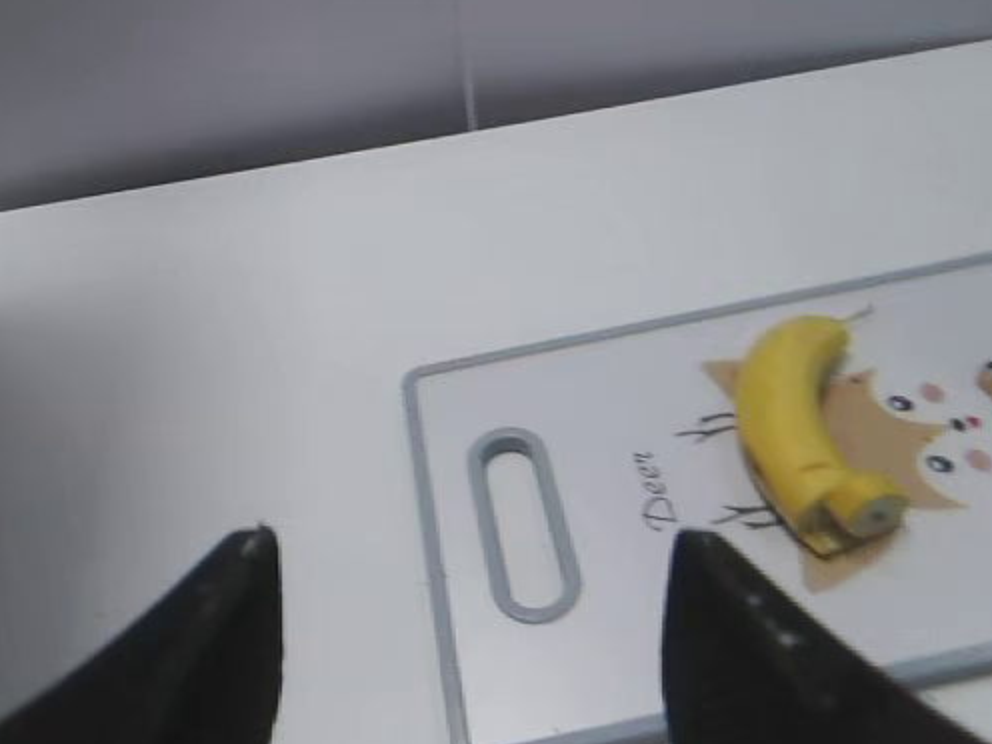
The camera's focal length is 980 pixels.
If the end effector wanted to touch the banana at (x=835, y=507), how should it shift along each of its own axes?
Right: 0.159 m, down: 0.140 m, forward: 0.268 m.
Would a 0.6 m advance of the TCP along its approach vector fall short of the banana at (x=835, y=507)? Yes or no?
No.
